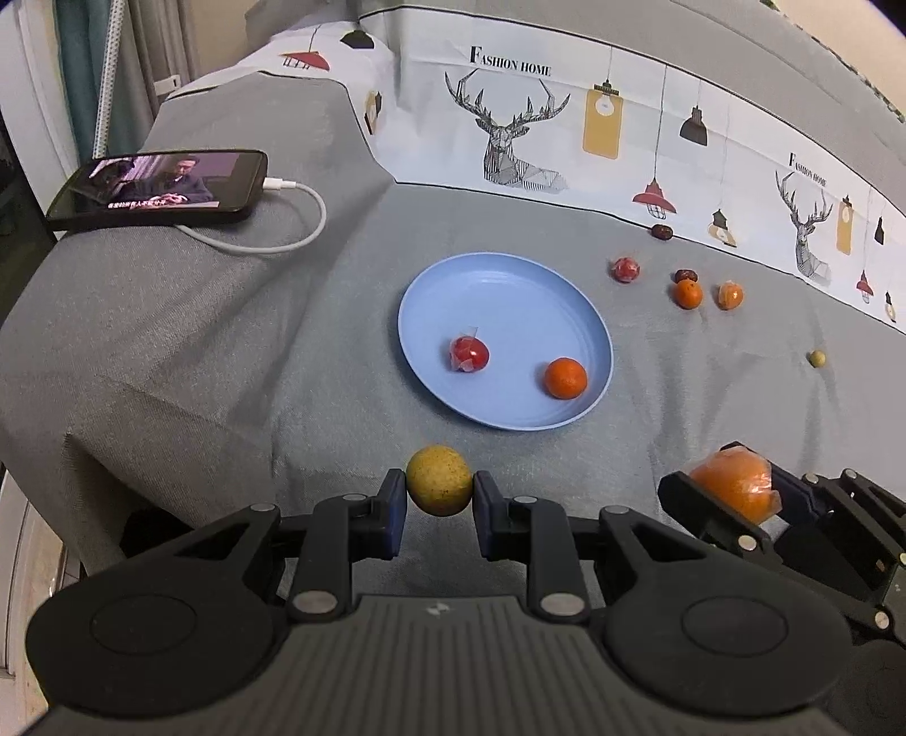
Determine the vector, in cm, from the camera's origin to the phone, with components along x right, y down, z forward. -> -18.0, -12.4, 20.9
